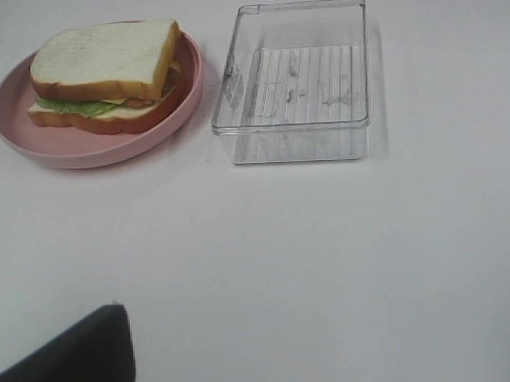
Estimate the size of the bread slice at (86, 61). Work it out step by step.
Real size ≈ 13.7 cm
Edge pixels: (31, 63), (171, 59)
Size in pixels = √((171 - 31)² + (63 - 59)²) = 140 px
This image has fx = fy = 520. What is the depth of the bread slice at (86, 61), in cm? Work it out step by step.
Depth = focal length × real size / size in pixels = 520 × 13.7 / 140 = 50.9 cm
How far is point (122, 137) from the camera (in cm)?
49.8
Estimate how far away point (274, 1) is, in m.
0.632
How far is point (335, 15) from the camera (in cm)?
55.3
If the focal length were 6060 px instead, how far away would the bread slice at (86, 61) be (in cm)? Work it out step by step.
Depth = focal length × real size / size in pixels = 6060 × 13.7 / 140 = 593.0 cm
